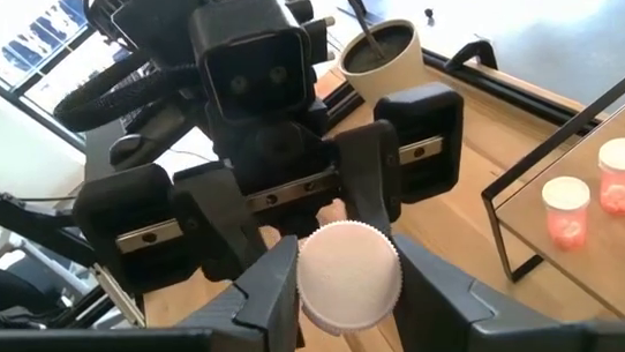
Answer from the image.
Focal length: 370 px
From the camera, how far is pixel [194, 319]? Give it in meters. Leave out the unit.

0.060

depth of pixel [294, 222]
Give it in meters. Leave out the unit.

0.195

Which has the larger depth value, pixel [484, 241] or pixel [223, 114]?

pixel [484, 241]

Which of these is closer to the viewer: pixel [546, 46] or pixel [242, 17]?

pixel [242, 17]

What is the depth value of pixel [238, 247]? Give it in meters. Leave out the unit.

0.153

